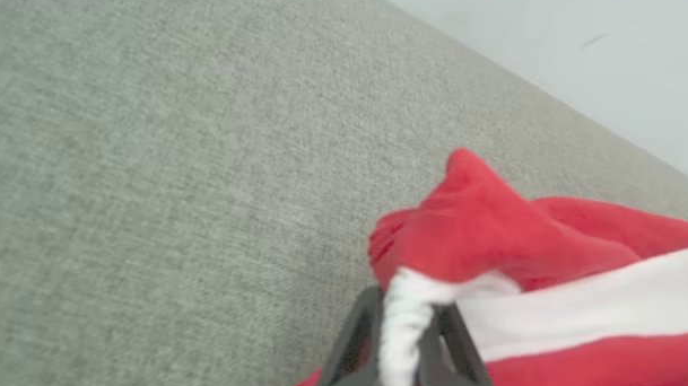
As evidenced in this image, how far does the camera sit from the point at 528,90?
0.885ft

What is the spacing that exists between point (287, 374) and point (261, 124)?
0.067 meters

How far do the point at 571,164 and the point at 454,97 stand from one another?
58 millimetres

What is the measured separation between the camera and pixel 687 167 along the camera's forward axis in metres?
0.500

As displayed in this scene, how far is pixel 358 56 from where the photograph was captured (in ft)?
0.636

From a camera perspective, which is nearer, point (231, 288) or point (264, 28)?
point (231, 288)

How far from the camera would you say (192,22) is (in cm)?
16.1

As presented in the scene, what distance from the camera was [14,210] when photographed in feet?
0.323

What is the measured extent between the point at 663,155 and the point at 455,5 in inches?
9.75

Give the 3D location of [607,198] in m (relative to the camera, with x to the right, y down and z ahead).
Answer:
(0.106, 0.002, 0.216)

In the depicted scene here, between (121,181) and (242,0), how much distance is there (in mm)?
93

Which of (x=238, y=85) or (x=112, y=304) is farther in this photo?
(x=238, y=85)

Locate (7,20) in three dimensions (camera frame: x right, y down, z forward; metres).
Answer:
(-0.073, -0.037, 0.129)

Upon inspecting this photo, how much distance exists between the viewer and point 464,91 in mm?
220

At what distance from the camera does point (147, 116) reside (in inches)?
5.01

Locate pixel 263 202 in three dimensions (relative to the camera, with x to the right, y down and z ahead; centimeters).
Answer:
(-1.8, 0.2, 12.5)

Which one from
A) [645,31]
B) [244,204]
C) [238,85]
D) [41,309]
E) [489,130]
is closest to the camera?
[41,309]

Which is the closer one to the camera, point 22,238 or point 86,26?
point 22,238

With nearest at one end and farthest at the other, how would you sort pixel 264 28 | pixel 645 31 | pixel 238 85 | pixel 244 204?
pixel 244 204, pixel 238 85, pixel 264 28, pixel 645 31

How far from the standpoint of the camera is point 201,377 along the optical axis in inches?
3.65

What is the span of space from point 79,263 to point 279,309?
1.42 inches

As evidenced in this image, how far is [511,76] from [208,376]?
0.735 feet

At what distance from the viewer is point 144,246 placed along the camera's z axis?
10.5cm
